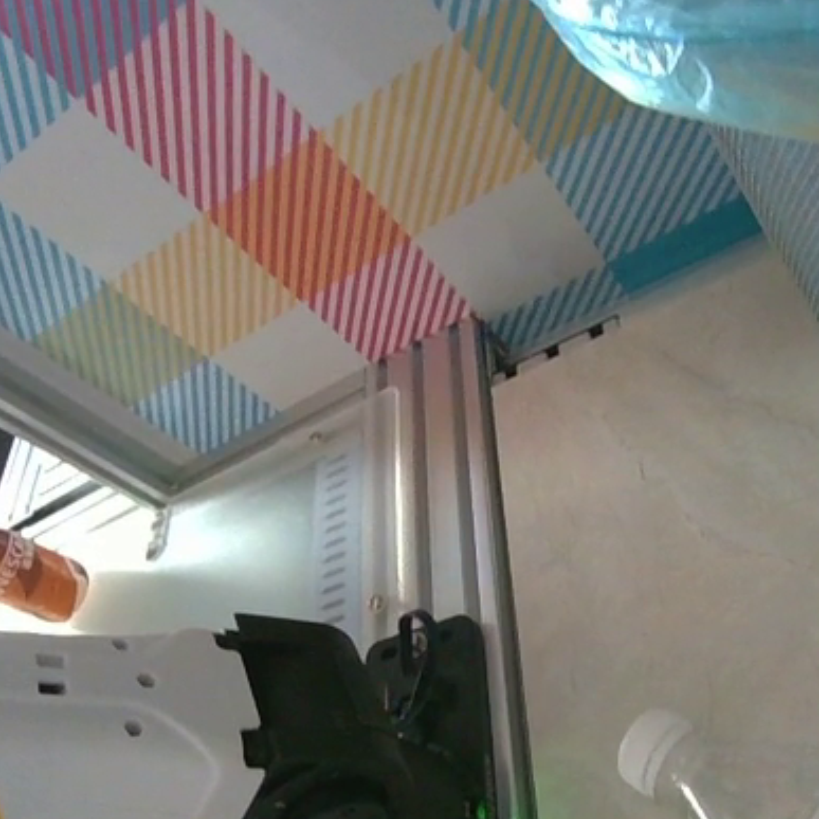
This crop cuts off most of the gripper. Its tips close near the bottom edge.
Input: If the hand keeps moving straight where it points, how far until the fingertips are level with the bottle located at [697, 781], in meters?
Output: The bottle located at [697, 781] is 0.167 m ahead.
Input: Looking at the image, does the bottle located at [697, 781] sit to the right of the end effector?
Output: yep
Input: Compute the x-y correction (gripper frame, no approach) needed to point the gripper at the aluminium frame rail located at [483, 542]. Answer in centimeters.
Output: It's 4.2 cm right and 15.1 cm down.
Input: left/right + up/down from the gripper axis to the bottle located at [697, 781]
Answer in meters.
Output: Move the gripper 0.110 m right and 0.163 m down.
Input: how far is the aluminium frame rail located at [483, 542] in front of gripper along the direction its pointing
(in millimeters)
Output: I'd say 331 mm.
